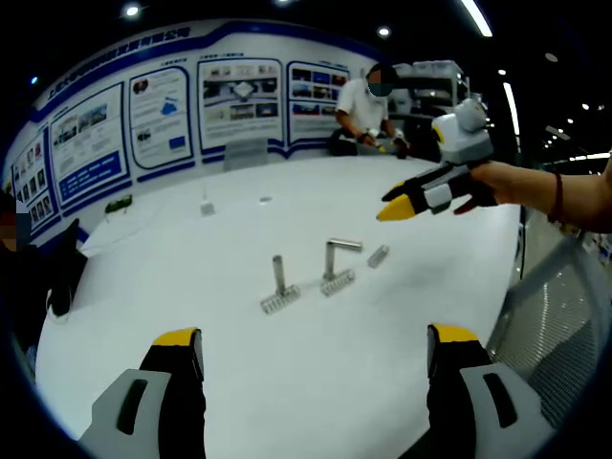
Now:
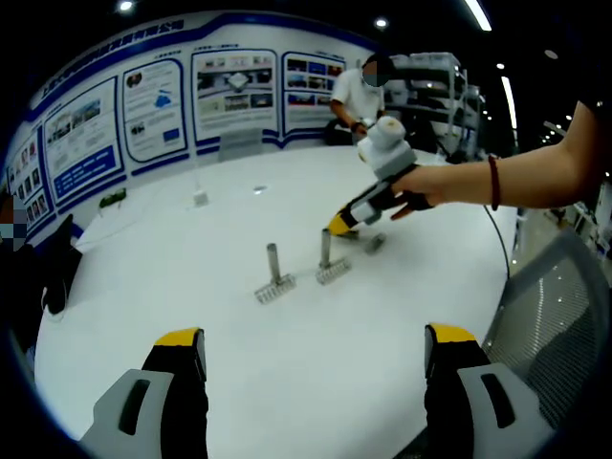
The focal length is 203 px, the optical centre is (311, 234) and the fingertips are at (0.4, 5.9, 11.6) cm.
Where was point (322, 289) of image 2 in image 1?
[326, 300]
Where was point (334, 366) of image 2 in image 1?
[337, 374]
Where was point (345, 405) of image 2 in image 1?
[348, 411]
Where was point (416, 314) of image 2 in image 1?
[418, 324]
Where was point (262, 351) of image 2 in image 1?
[266, 359]
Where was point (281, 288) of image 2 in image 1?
[285, 299]
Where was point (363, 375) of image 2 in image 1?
[367, 383]
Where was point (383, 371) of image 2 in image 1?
[387, 379]
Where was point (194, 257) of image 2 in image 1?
[200, 266]
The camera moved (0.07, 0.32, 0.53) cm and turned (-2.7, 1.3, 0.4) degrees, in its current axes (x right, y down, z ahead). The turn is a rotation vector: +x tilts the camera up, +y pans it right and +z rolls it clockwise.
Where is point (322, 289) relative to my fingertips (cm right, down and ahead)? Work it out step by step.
Match in image 1: (326, 300)
Lens distortion: small
Corrected for the turn = (326, 300) rotated by (2.7, -1.3, -0.4) degrees = (322, 289)
Disparity in x = 322 − 322 = 0 px, too small to triangulate
Depth by eye ≈ 24.6 cm
Right of the camera ≈ 1.4 cm
Down from the camera ≈ 6.8 cm
Offset = (right, down, depth) − fingertips = (1.4, 6.8, 24.6) − (0.4, 5.9, 11.6) = (1.0, 0.9, 13.0) cm
If I closed now, would that point be between the fingertips? no
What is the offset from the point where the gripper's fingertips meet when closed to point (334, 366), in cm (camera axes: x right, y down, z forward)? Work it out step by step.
Match in image 1: (337, 374)
Lens distortion: too large to triangulate
Depth by eye ≈ 16.0 cm
Right of the camera ≈ 2.1 cm
Down from the camera ≈ 12.4 cm
Offset = (right, down, depth) − fingertips = (2.1, 12.4, 16.0) − (0.4, 5.9, 11.6) = (1.7, 6.5, 4.4) cm
If I closed now, would that point be between the fingertips? no
